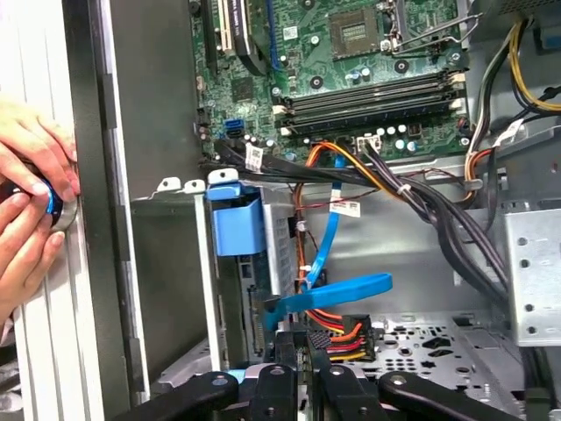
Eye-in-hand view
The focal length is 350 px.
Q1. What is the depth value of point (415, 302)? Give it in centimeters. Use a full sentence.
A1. The camera sees point (415, 302) at a depth of 32.2 centimeters.

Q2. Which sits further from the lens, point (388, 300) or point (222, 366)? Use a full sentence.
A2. Of point (222, 366) and point (388, 300), the more remote from the camera is point (388, 300).

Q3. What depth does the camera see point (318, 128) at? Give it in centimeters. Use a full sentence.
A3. Point (318, 128) has a depth from the camera of 30.4 centimeters.

